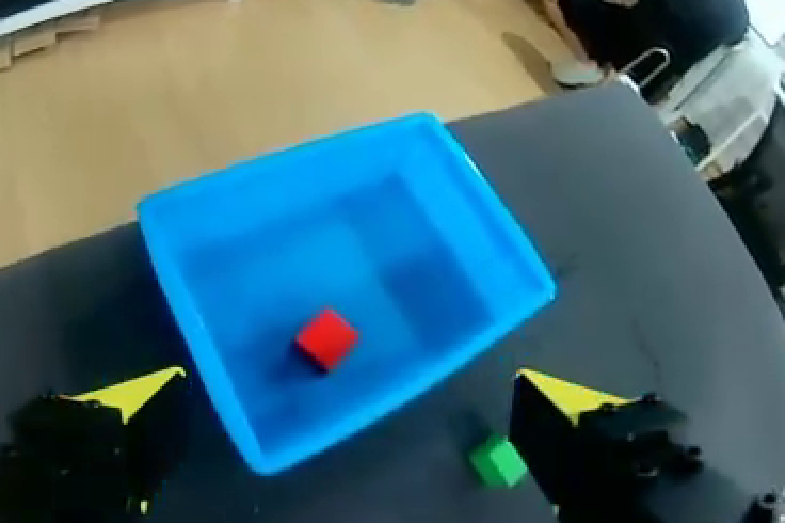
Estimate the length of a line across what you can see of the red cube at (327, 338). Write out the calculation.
Physical span ≈ 3.2 cm
Edge pixels: (308, 358), (344, 321)
Span in the image = √((344 − 308)² + (358 − 321)²) = 52 px
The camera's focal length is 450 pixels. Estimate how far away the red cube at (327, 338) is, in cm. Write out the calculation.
Distance from the camera = focal length × physical span ÷ span in the image = 450 × 3.2 ÷ 52 = 27.7 cm
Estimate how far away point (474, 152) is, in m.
0.433
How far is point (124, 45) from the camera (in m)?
1.362
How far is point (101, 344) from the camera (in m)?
0.260
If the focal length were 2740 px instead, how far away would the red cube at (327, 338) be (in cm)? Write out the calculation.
Distance from the camera = focal length × physical span ÷ span in the image = 2740 × 3.2 ÷ 52 = 168.6 cm
